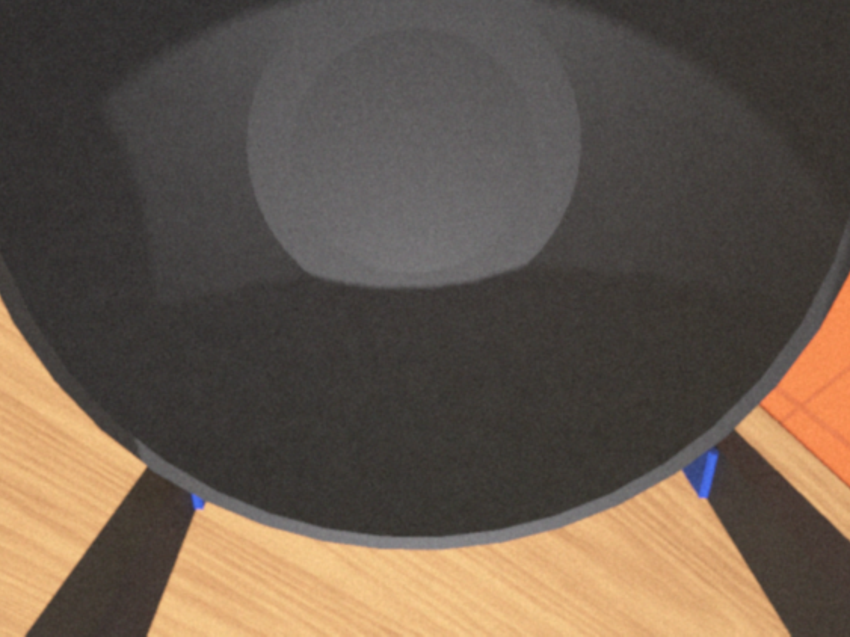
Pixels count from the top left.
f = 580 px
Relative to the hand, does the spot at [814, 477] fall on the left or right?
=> Right
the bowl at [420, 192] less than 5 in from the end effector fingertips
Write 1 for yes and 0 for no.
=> 1
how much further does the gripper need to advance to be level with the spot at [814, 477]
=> 8 mm
